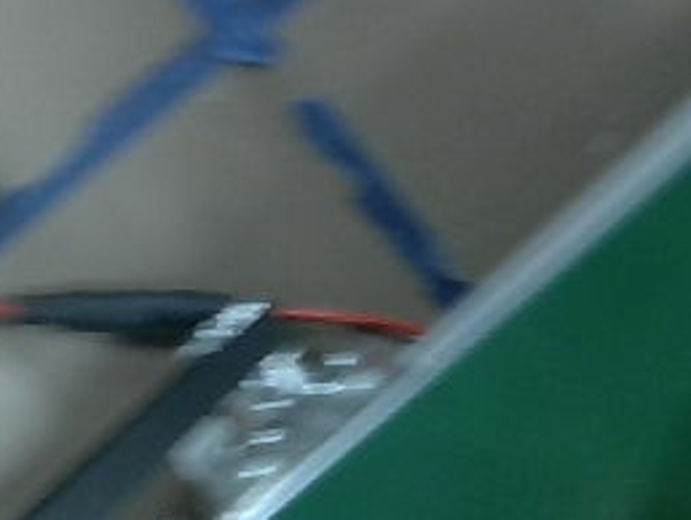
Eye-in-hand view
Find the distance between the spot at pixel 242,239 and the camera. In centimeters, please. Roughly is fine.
29cm.
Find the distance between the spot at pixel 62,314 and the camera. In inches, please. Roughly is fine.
I'd say 11in.
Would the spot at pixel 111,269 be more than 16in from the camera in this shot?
no
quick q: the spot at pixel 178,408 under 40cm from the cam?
yes
